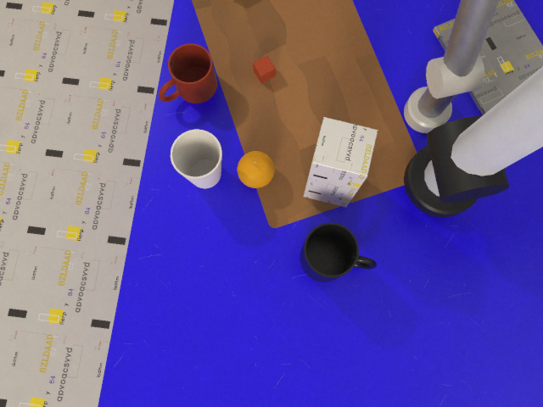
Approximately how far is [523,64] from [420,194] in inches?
12.83

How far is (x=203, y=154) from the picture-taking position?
85.2 centimetres

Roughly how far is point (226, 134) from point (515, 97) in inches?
18.99

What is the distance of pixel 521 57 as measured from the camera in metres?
0.903

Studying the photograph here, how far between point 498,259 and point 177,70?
64.1cm

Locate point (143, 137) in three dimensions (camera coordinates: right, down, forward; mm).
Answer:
(-407, -210, 1584)

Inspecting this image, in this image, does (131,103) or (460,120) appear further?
(131,103)

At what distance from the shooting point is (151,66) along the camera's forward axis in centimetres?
163.8

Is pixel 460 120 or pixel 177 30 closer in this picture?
pixel 460 120

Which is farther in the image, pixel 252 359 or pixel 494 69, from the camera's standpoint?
pixel 494 69

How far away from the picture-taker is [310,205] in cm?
85.4

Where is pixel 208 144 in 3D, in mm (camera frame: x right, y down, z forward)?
(-103, -96, 809)

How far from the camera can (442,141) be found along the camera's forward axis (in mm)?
723

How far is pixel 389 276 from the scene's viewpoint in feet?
2.717

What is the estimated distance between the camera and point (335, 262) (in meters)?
0.829

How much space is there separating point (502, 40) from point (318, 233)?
0.502 m

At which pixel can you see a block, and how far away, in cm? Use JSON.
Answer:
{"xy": [264, 69], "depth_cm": 87.7}

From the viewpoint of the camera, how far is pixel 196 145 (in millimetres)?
816
